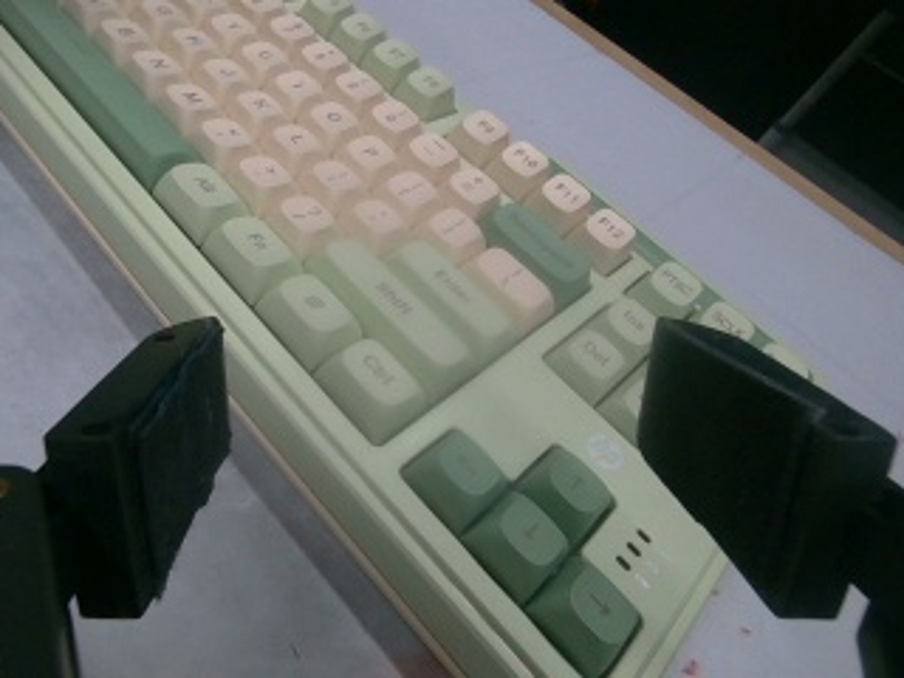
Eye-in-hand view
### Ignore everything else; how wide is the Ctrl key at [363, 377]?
0.9 inches

